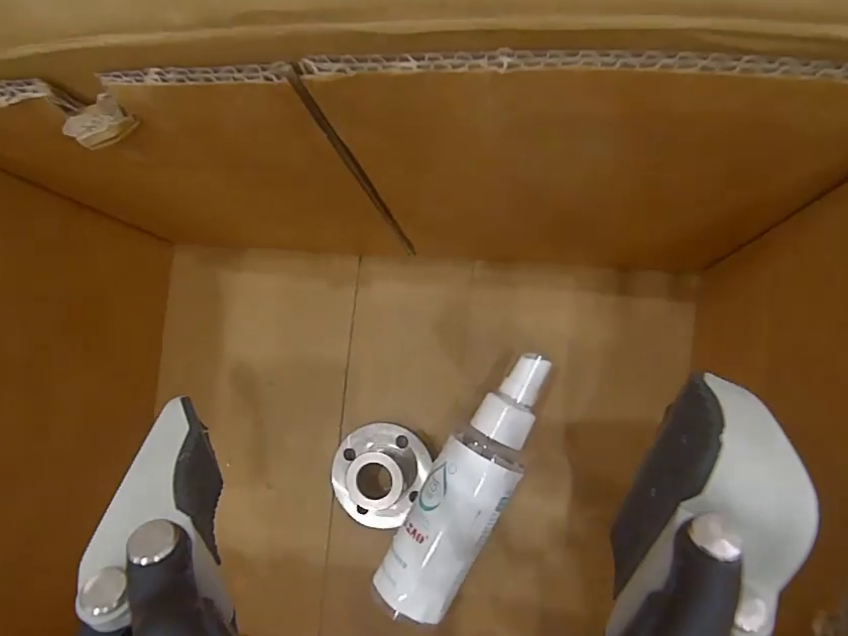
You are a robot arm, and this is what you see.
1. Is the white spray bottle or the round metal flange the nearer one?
That's the white spray bottle.
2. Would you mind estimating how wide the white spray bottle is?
Around 3.7 cm across.
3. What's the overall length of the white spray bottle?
My estimate is 13.3 cm.
